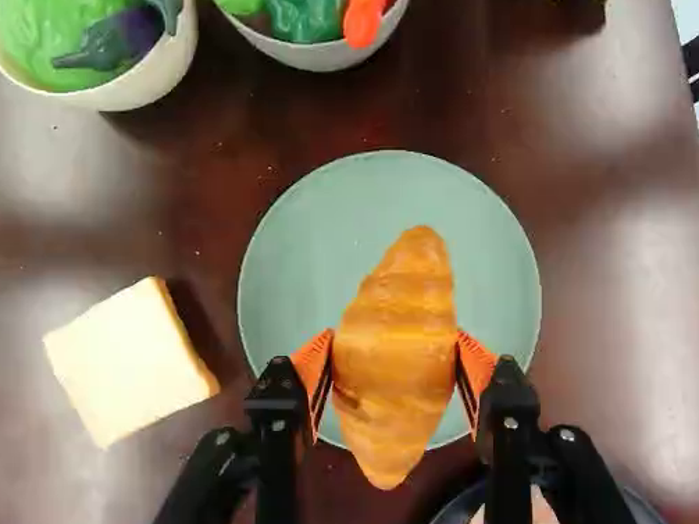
At full length, the croissant measures close to 127 millimeters.
The distance of the green plate from the croissant is about 180 millimeters.
Given the white bowl seen at (164, 82) and the croissant, the farther one from the lens is the white bowl.
